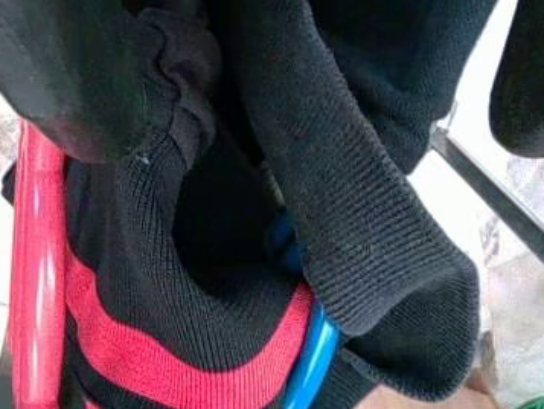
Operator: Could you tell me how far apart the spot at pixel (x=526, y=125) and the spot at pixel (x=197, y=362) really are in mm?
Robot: 66 millimetres
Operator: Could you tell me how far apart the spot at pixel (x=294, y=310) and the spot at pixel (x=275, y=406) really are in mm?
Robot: 19 millimetres
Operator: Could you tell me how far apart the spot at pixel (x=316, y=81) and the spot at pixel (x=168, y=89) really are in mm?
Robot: 24 millimetres
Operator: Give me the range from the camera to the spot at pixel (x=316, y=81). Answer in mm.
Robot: 99 millimetres
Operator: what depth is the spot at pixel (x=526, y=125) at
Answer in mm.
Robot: 91 millimetres
